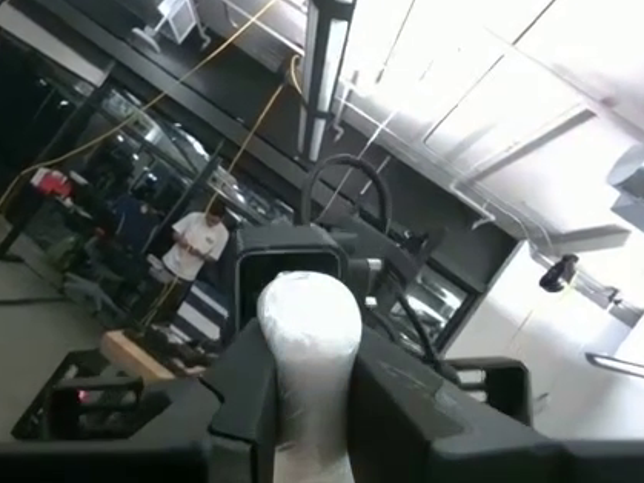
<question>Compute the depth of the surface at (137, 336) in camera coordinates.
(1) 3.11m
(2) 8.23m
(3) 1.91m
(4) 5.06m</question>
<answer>3</answer>
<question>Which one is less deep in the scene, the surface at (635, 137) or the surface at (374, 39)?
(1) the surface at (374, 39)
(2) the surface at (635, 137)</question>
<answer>2</answer>
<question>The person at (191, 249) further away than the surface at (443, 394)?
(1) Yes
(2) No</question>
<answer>1</answer>
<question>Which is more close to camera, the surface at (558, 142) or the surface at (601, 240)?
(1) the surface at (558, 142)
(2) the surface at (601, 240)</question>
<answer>1</answer>
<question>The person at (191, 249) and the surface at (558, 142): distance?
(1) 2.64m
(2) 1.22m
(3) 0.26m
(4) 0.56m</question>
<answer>1</answer>
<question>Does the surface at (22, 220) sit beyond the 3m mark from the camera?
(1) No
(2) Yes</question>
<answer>2</answer>
